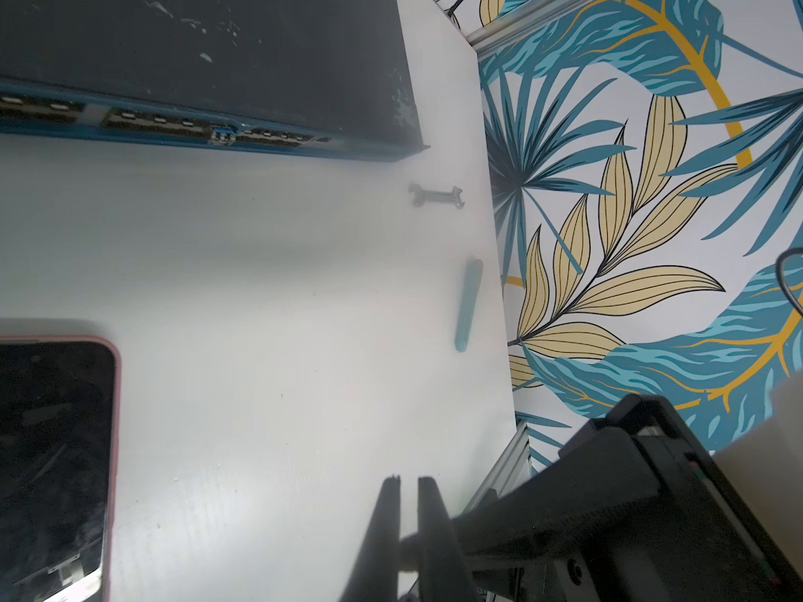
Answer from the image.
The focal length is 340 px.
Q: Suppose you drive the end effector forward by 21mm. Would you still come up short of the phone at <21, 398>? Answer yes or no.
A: yes
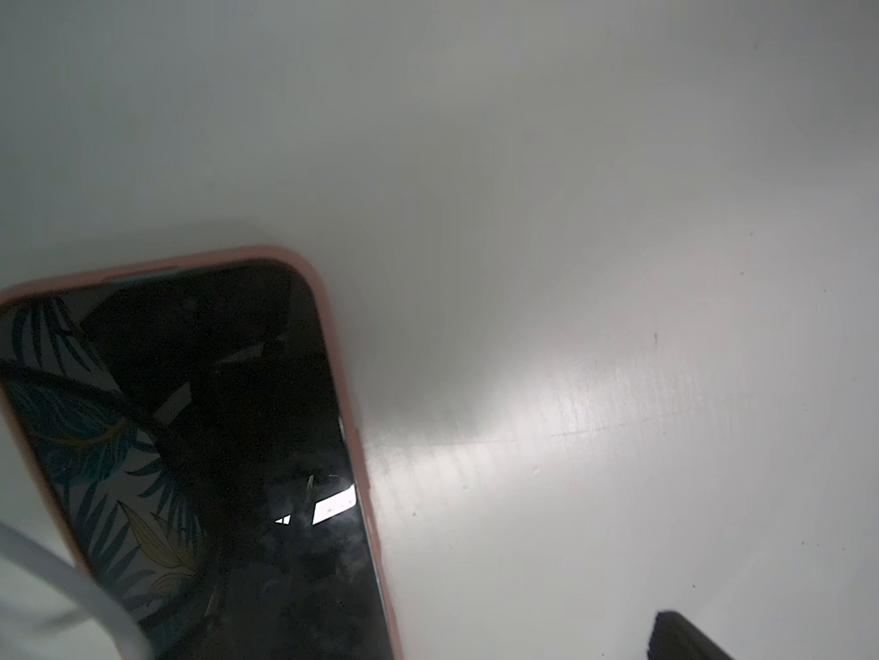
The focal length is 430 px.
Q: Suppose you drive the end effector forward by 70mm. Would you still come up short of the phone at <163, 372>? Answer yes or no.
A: no
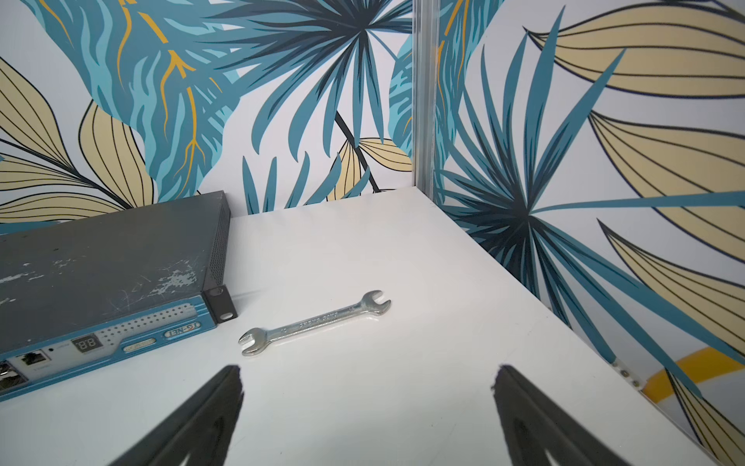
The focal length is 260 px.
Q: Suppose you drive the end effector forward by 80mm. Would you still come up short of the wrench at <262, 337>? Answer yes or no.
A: yes
